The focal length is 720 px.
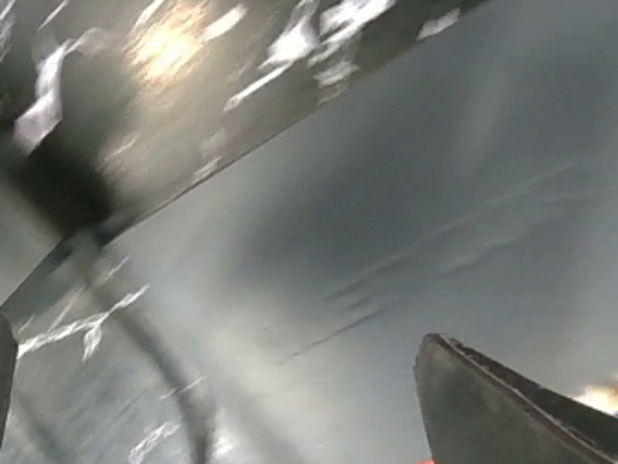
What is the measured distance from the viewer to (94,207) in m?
0.23

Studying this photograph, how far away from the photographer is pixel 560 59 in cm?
18.7

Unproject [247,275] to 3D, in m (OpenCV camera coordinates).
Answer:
(-0.017, 0.012, 0.199)

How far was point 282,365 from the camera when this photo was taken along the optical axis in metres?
0.20

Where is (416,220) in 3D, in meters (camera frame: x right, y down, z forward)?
(0.028, -0.003, 0.194)

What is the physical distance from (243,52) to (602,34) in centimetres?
9.4

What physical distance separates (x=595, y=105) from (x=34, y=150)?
162 millimetres

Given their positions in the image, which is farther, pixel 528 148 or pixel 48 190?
pixel 48 190

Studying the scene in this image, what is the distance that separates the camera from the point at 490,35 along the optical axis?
18.6 cm

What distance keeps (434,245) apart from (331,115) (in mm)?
44

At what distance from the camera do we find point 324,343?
0.20 meters

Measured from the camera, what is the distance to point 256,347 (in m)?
0.20

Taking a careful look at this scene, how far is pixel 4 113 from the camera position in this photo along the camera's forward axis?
0.22m

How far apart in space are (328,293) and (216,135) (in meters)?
0.06

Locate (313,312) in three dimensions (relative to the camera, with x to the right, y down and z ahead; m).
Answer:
(0.001, 0.022, 0.201)

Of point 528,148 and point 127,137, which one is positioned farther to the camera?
point 127,137

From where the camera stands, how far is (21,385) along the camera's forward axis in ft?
0.79

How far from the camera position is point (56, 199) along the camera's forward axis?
0.740 feet

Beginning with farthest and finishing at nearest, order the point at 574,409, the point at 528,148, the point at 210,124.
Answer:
1. the point at 210,124
2. the point at 528,148
3. the point at 574,409

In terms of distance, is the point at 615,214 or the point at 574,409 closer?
the point at 574,409

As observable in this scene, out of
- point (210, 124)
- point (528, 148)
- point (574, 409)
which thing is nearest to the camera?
point (574, 409)

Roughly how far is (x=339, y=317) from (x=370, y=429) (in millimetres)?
34

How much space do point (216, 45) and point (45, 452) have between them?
15.3cm
